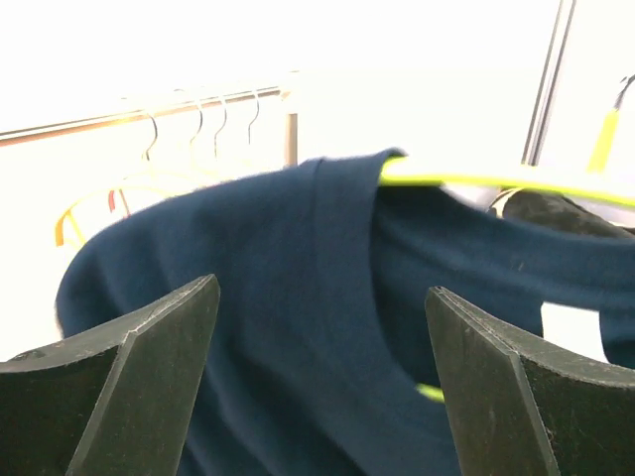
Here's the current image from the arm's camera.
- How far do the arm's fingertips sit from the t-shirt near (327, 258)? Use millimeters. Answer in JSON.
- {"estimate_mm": 12}
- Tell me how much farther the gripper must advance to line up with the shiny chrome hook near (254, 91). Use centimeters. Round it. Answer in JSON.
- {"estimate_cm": 31}
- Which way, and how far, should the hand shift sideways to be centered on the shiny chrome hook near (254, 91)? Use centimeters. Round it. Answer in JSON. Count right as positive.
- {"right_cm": -8}
